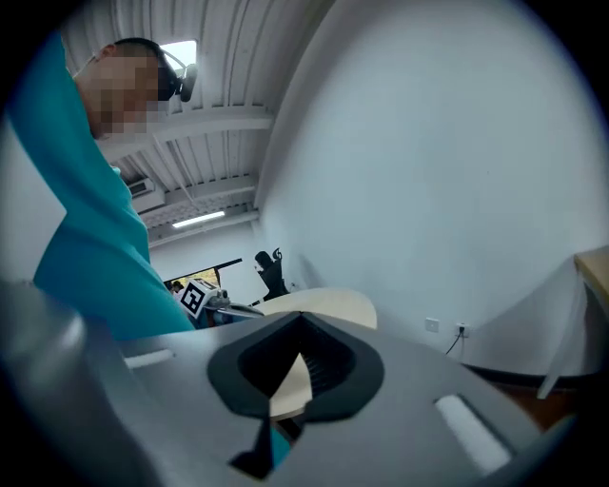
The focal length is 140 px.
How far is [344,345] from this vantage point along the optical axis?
5.9cm

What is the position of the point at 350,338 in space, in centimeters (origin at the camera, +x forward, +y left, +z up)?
(6.5, -2.5, -5.3)

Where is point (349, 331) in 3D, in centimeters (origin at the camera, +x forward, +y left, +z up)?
(7.2, -2.6, -5.3)

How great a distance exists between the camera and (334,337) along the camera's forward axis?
67 millimetres

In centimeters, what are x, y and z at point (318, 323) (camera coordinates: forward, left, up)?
(8.3, -0.9, -5.4)

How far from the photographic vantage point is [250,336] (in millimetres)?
65

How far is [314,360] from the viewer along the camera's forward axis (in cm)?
8.0

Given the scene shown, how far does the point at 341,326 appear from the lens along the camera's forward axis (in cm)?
7.8

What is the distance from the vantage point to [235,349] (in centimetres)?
5.1

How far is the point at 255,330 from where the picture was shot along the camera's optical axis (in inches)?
2.78

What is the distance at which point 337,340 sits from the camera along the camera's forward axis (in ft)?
0.21

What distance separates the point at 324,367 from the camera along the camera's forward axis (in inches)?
2.77
